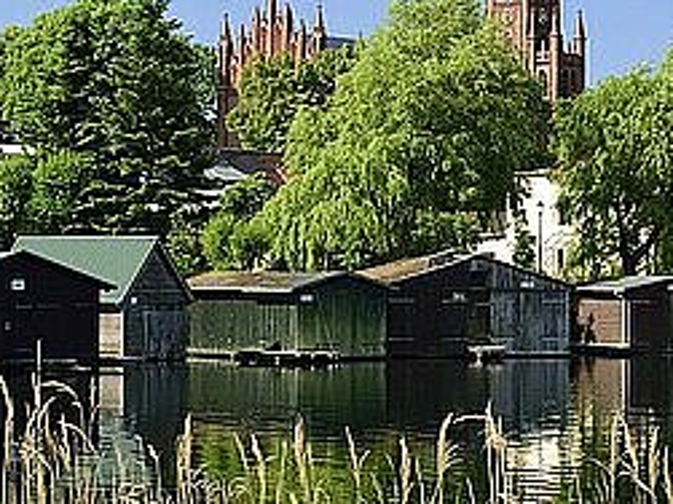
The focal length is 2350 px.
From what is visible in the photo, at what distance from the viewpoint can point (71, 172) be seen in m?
62.6

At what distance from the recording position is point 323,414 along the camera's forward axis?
3652 cm

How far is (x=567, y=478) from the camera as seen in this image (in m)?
25.9

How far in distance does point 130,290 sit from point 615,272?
16.7 meters

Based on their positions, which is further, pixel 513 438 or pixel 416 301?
pixel 416 301

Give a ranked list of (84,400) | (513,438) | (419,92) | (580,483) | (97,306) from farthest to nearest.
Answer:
(419,92) → (97,306) → (84,400) → (513,438) → (580,483)

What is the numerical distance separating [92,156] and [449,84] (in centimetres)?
1056

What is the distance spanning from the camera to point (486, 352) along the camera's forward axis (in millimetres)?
55367

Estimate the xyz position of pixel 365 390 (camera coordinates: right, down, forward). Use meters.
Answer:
(0.54, 2.51, 42.93)

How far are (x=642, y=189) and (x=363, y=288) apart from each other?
9.62 m

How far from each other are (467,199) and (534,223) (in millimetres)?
18052

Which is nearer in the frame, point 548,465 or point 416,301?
point 548,465

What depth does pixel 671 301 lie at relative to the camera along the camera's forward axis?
57771 millimetres

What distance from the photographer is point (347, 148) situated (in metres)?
58.7

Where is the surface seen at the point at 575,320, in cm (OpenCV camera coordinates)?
(600, 172, 5929)

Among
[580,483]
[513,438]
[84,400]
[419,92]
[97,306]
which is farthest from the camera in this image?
[419,92]

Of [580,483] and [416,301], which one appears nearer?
[580,483]

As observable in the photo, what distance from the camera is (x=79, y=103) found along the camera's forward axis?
66288 mm

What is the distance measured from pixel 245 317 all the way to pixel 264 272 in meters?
2.88

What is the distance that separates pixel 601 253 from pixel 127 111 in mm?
13598

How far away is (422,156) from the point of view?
58487 millimetres

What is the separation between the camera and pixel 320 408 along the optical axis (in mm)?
37835

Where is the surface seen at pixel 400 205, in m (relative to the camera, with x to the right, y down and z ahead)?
(1.60, -1.16, 58.36)
